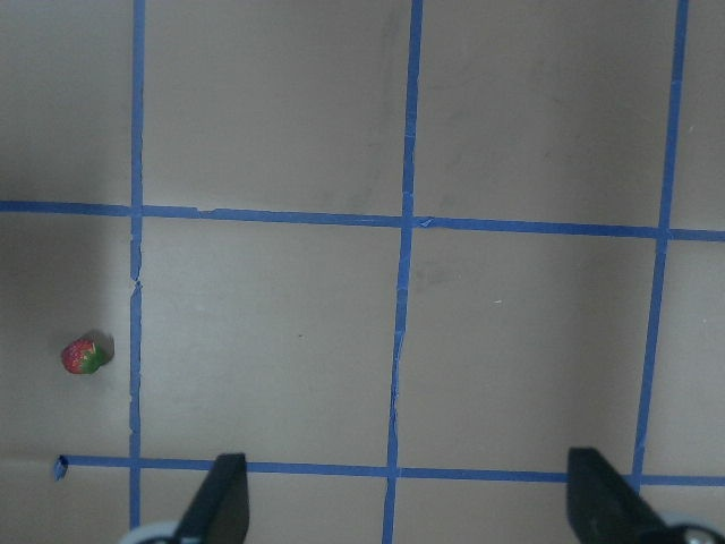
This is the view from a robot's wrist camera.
farther of the point at (64,486) and the point at (628,501): the point at (64,486)
shallower of the point at (91,465) and the point at (204,500): the point at (204,500)
estimated 3D distance, the point at (204,500) to the point at (694,367): 51.4 centimeters
the point at (628,501)–the point at (557,192) distance: 39.8 centimeters
